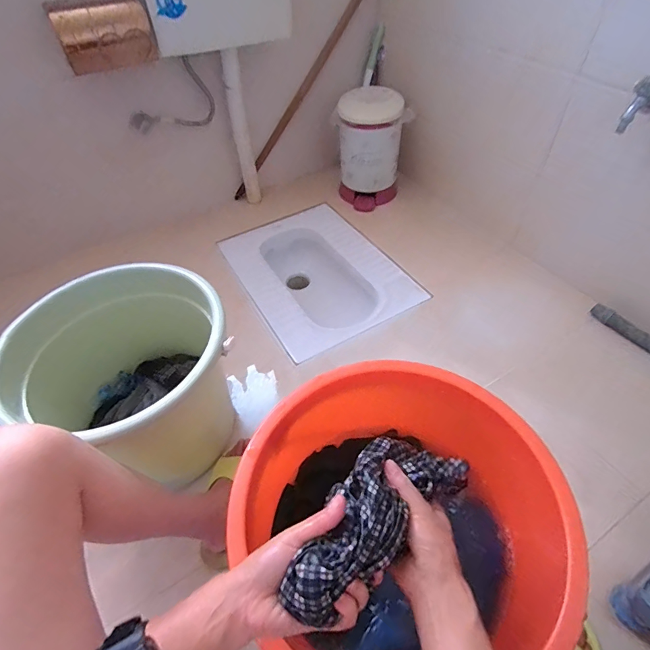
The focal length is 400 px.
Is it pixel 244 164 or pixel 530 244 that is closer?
pixel 530 244

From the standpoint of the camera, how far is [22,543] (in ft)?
1.244

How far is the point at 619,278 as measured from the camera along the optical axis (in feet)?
3.272

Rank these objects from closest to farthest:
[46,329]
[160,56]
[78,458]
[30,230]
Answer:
[78,458] → [46,329] → [160,56] → [30,230]

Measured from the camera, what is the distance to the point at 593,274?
103.7 cm

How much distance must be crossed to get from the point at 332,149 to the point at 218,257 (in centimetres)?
58.8

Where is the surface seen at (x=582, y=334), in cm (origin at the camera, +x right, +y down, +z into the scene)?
(66.6, 2.5, 103.2)

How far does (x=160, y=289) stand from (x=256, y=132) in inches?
30.90

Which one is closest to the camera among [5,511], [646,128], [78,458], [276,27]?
[5,511]

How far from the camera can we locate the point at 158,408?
55.0 cm

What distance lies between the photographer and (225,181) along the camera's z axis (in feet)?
4.550

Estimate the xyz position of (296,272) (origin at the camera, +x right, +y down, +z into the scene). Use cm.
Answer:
(-10.3, -19.0, 143.4)

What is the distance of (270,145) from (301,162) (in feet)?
0.413

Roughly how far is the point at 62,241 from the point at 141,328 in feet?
2.366

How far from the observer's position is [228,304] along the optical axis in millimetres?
1125

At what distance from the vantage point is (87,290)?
719 millimetres

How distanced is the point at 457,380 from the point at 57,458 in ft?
1.549

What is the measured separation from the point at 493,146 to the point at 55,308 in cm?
121.3

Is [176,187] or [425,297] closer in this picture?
[425,297]

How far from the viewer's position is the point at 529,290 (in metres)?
1.126

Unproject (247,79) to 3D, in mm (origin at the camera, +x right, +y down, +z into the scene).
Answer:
(-233, -736, 1198)

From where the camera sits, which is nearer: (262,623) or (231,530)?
(262,623)

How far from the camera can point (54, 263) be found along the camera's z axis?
1.342 metres
